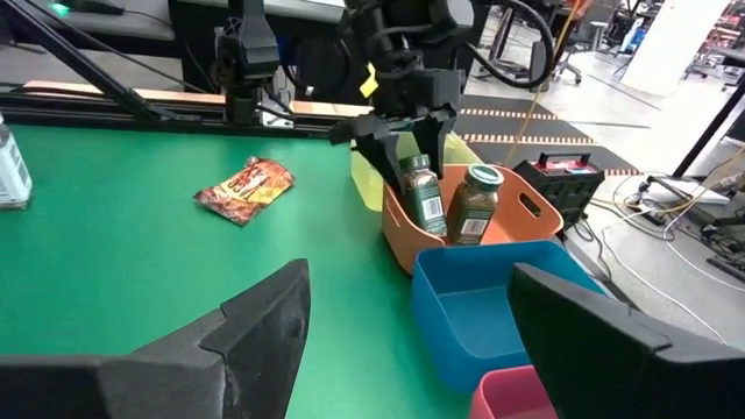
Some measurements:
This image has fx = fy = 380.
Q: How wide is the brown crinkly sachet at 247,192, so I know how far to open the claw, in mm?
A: 59mm
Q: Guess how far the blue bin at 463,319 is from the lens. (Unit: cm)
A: 40.1cm
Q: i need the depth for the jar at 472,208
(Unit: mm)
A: 448mm
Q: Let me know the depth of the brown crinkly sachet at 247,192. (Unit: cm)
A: 48.7cm
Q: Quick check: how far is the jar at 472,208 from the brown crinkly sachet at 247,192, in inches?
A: 11.2in
